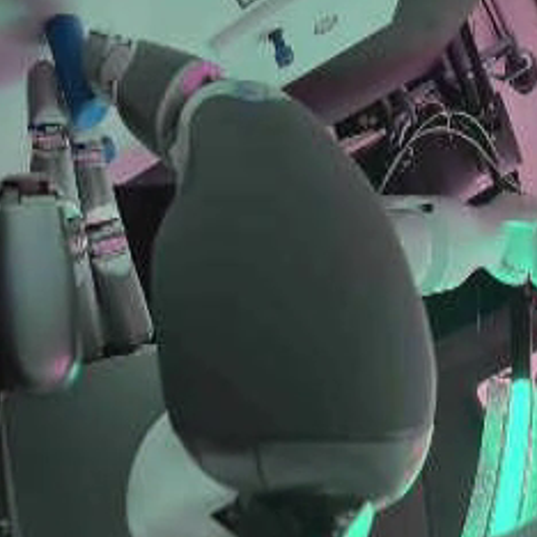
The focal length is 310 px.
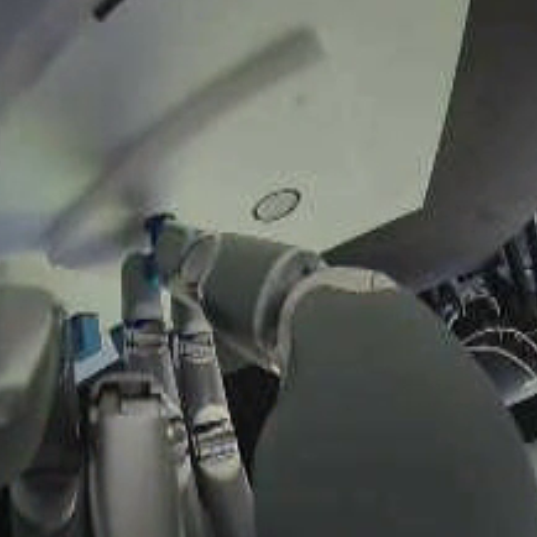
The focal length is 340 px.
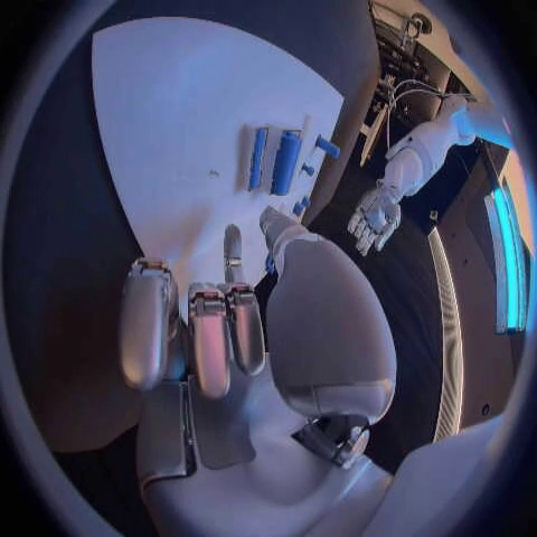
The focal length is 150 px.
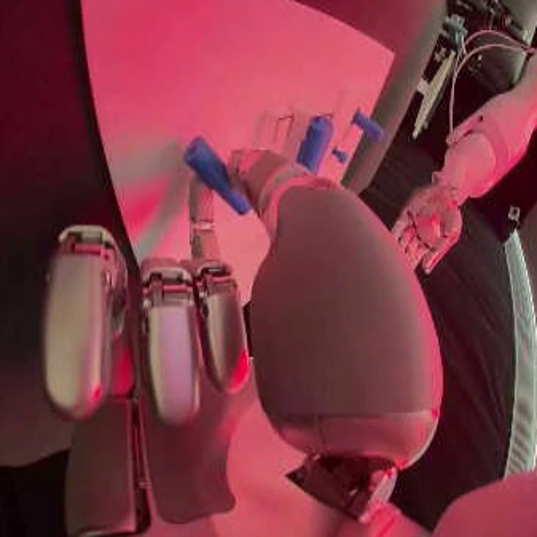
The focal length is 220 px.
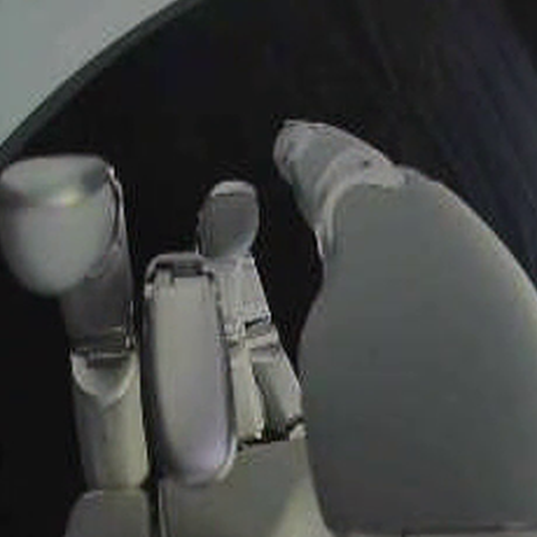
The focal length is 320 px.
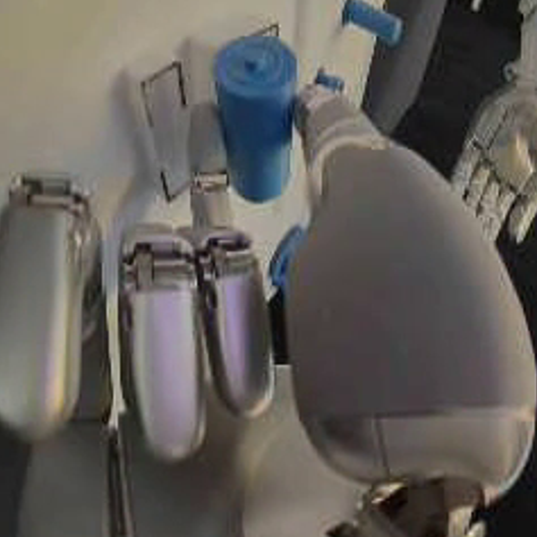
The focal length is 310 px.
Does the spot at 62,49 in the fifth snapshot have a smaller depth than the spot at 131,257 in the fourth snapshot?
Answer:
no
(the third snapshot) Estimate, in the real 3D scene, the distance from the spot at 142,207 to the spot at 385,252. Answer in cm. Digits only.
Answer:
170.6
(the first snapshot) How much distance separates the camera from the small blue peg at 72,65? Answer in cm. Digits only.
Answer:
8.9
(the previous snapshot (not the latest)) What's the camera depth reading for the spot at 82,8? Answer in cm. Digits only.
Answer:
15.2
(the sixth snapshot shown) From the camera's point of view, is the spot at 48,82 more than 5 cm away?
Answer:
yes
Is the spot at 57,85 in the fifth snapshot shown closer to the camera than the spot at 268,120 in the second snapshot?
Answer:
no
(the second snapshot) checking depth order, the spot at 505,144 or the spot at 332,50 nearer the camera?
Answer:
spot at 332,50
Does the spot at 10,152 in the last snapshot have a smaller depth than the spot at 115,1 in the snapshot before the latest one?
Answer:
yes
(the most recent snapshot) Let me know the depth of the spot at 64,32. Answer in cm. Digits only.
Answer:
7.4
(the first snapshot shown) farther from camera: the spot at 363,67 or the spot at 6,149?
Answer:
spot at 363,67
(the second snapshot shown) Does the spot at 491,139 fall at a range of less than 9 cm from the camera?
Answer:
no
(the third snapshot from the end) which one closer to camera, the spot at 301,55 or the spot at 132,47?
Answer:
spot at 132,47
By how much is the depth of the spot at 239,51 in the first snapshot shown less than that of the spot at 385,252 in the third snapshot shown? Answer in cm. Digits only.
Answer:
101.8
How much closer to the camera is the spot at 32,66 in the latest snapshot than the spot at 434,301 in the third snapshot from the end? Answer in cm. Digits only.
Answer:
102.5
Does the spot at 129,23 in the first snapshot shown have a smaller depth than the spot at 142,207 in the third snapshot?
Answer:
no
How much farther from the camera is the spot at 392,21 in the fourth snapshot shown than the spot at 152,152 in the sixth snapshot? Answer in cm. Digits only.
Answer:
5.1
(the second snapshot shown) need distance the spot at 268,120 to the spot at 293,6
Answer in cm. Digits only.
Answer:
3.4
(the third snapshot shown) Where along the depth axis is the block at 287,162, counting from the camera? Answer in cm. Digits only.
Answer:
15.8
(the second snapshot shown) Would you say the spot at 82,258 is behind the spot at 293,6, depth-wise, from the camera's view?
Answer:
yes
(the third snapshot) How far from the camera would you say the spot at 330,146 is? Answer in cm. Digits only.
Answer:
21.5
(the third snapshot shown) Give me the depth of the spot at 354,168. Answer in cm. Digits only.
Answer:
161.0
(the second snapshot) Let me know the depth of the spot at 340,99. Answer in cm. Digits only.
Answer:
11.1
